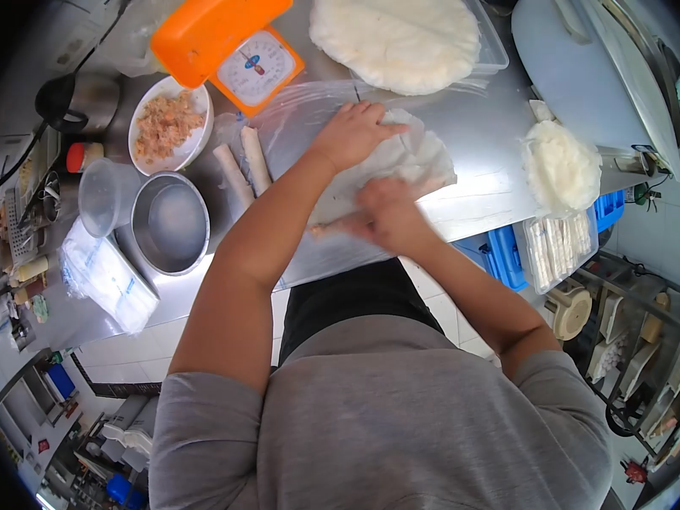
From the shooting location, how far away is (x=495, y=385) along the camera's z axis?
171 millimetres

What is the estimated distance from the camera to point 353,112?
1.129 ft

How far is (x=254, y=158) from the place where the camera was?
1.211 ft

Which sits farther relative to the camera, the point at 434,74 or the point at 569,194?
the point at 569,194

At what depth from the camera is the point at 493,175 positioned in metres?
0.407

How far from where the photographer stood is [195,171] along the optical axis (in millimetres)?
376

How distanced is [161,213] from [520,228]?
0.848 meters

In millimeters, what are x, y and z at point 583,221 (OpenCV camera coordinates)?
(807, -121, 579)

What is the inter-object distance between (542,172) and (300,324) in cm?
53.9

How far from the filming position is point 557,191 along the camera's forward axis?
0.375m

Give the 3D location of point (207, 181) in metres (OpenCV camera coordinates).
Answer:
(-0.226, -0.125, 0.391)

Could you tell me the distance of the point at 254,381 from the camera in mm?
181

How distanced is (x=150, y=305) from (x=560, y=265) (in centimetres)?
111.1

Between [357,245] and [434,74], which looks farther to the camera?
[357,245]

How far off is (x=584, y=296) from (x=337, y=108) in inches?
59.04

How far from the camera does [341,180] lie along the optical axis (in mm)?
414

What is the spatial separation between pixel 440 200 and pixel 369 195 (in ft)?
0.440

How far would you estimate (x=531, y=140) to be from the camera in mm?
373

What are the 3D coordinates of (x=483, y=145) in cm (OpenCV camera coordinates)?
(25.6, -20.2, 39.1)

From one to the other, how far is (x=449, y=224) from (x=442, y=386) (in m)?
0.311
